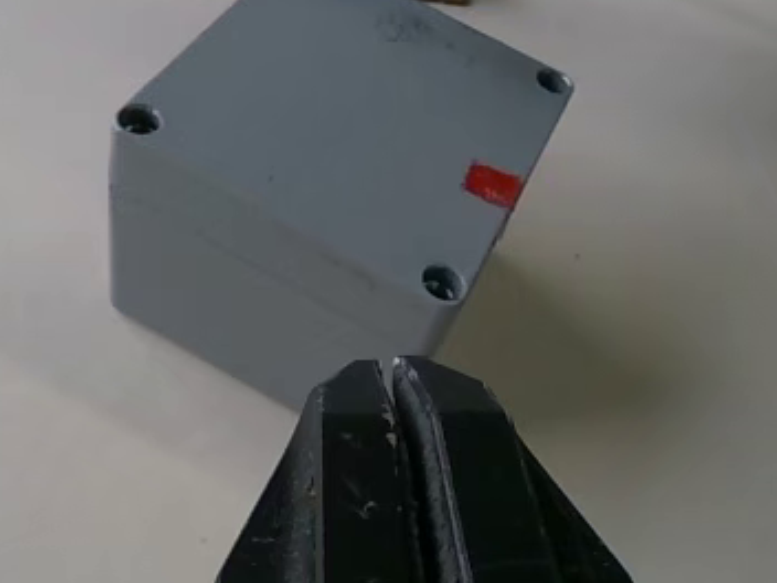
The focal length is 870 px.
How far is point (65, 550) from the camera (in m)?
0.17
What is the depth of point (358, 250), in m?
0.15
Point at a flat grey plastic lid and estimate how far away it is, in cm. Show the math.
Location: (358, 93)
Edge pixels: (202, 36), (511, 198)
Size in the image = sqrt((511 - 202)**2 + (198 - 36)**2) = 349 px
Physical size ~ 6.9 cm
Distance from the camera = focal length * physical size / size in the image = 870 * 6.9 / 349 = 17.2 cm
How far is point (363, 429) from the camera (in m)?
0.07
